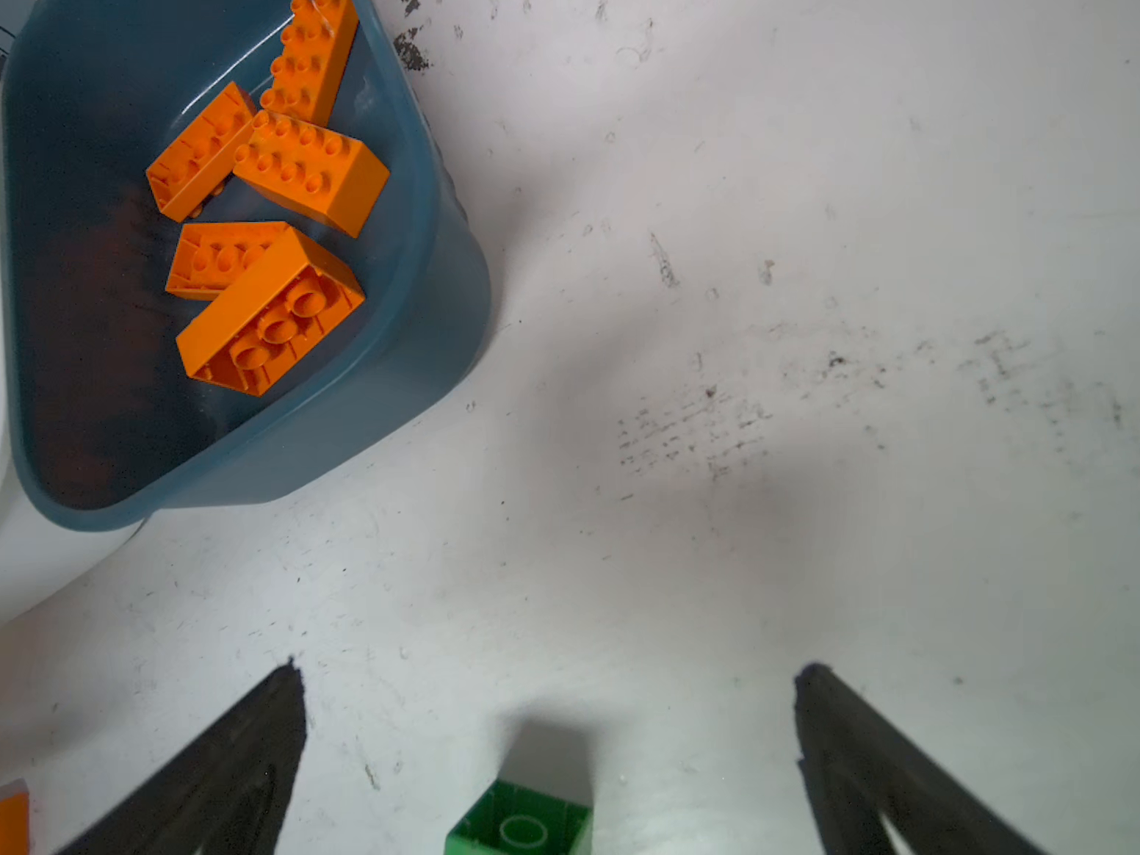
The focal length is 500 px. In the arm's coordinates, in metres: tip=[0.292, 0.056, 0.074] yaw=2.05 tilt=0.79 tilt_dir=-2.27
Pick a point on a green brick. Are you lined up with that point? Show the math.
Green brick: at (518, 824)
Going straight down, the gripper lands at: (620, 633)
Gap right in the picture ~ -0.028 m
Gap up in the picture ~ -0.047 m
Picture right, in the arm's axes = (cos(yaw), sin(yaw)) = (cos(2.05), sin(2.05)) = (-0.461, 0.887)
Picture up, in the arm's axes = (-sin(yaw), cos(yaw)) = (-0.887, -0.461)
Move = gap right * picture right + gap up * picture up = -0.028 * (-0.461, 0.887) + (-0.047) * (-0.887, -0.461) = (0.055, -0.003) m
New position = tip + move = (0.292, 0.056) + (0.055, -0.003) = (0.347, 0.053) m
Distance to move = sqrt(0.055**2 + (-0.003)**2) = 0.055 m
Lined up (within 0.02 m)? 0.055 >= 0.02, so no
